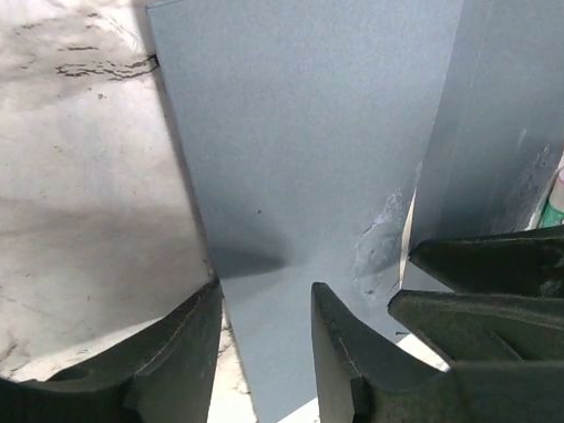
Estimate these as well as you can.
[request] Range to the spot at 86,92? Roughly is fine. Use a full sentence.
[reply] The spot at 86,92 has a depth from the camera of 9 cm.
[request] What's the depth of the spot at 229,359 in this frame? Roughly is fine. Use a full sentence.
[reply] The depth of the spot at 229,359 is 18 cm.
[request] Is it more than 8 cm from the camera to the spot at 468,399?
[reply] nope
